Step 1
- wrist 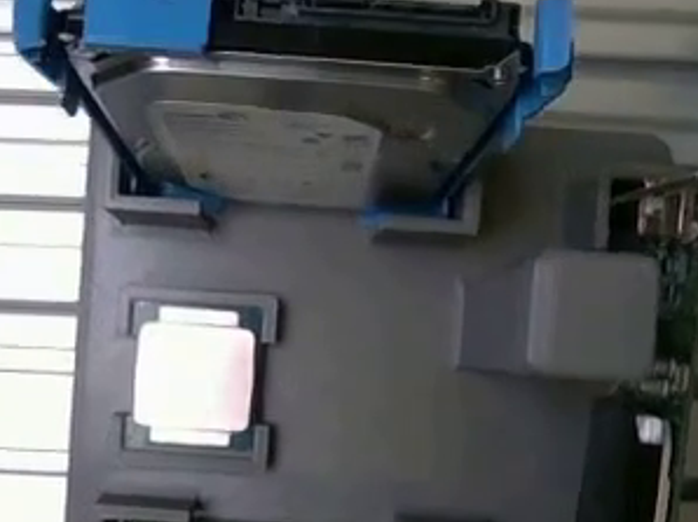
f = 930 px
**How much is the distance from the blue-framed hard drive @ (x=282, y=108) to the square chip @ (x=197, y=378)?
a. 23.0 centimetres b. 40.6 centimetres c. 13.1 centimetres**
c

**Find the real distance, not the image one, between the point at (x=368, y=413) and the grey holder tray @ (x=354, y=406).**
0.6 centimetres

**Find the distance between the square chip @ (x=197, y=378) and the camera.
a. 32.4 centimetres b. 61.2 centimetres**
a

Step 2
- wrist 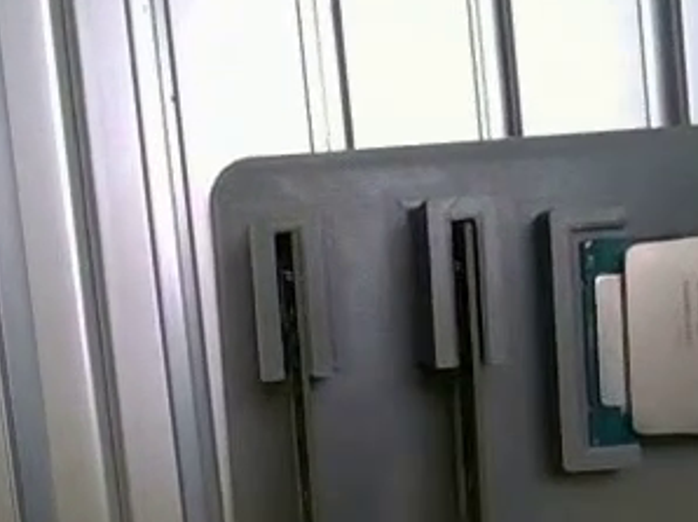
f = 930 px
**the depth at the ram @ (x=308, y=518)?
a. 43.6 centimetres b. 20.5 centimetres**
b

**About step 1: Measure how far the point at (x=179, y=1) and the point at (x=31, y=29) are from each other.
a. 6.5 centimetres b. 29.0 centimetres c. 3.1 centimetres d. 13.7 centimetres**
c

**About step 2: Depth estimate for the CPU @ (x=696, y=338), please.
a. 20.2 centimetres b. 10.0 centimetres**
a

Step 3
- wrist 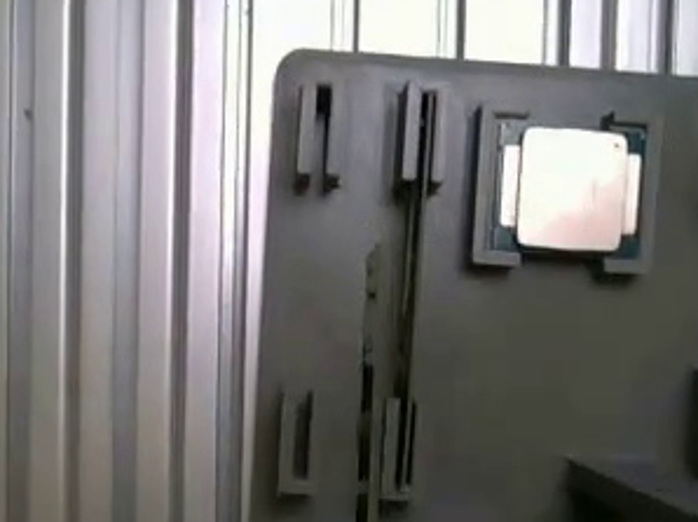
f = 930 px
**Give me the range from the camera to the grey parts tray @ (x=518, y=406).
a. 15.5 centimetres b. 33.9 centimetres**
b

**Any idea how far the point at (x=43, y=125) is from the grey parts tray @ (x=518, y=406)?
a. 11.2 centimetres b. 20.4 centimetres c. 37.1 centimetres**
b

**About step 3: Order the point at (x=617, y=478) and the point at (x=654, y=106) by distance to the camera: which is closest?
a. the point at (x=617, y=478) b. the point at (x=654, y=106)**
a

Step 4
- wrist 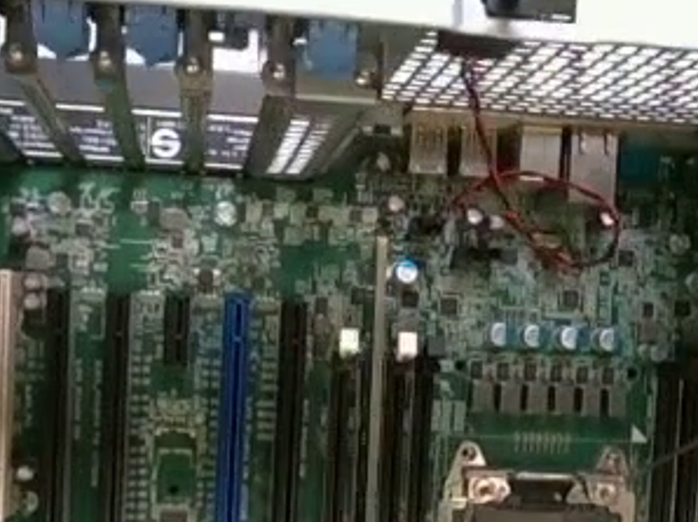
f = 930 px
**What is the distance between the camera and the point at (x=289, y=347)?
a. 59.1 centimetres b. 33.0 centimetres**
b

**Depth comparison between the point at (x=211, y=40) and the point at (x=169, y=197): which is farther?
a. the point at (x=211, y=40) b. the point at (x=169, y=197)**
b

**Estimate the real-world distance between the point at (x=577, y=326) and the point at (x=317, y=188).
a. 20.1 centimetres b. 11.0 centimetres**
b

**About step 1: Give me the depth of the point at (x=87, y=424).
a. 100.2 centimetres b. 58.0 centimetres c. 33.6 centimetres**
c

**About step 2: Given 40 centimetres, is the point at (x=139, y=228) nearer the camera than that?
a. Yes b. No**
a

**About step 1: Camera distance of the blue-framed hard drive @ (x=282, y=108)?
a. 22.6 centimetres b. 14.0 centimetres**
a

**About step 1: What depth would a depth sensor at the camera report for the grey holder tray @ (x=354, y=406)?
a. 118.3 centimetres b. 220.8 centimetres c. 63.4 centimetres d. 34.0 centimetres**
d

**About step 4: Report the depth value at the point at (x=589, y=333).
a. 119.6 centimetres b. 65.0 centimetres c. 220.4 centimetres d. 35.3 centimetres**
d

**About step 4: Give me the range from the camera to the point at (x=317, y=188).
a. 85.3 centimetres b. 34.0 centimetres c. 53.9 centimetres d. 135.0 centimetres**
b

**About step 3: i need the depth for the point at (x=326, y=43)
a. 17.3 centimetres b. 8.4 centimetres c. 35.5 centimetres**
c

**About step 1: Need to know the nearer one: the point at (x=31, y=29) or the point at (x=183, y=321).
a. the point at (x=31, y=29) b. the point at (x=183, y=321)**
a

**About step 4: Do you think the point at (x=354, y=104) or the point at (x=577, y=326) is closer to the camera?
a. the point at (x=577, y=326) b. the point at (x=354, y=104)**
b

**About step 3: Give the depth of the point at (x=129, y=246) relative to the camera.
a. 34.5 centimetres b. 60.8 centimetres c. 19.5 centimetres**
a

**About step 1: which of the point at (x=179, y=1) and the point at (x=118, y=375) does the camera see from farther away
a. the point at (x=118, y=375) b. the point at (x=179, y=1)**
a

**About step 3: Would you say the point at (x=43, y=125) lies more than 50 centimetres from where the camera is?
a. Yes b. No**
b

